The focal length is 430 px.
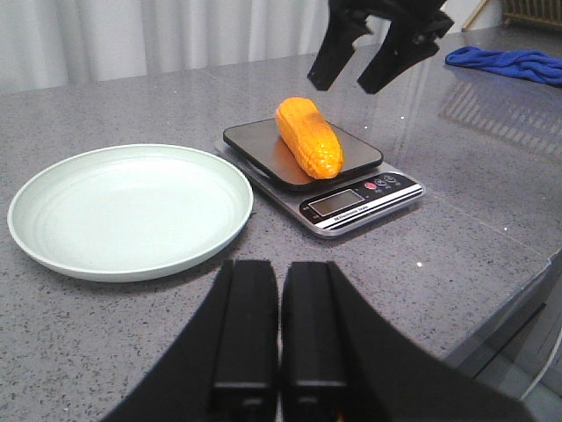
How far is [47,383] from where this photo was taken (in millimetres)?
253

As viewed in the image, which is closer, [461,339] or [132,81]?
[461,339]

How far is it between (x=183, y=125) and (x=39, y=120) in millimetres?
181

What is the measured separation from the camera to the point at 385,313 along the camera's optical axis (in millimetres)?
318

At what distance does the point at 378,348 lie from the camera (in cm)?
7.5

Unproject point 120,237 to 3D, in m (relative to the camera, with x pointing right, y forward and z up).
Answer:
(-0.135, 0.362, -0.039)

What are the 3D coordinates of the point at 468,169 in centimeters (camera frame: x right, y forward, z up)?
(22.4, 52.0, 2.7)

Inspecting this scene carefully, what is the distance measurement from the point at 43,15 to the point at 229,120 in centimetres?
30.1

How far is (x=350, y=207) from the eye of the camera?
1.324 ft

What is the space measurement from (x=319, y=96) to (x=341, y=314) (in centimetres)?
65.6

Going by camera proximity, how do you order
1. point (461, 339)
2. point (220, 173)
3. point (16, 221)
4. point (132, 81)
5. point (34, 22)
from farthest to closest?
1. point (132, 81)
2. point (34, 22)
3. point (220, 173)
4. point (16, 221)
5. point (461, 339)

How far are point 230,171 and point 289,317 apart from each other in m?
0.347

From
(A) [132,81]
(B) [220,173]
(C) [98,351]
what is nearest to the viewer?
(C) [98,351]

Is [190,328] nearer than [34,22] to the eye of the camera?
Yes

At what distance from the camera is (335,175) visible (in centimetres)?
41.1

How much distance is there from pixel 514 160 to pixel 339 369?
568 mm

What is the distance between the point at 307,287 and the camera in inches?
4.05

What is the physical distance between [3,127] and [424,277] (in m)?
0.519

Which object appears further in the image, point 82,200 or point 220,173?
point 220,173

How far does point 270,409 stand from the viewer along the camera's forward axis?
7.5 centimetres

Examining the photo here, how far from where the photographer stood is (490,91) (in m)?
0.813

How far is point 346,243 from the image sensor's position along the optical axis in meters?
0.385

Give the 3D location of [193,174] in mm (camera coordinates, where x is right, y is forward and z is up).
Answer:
(-92, 450, 18)
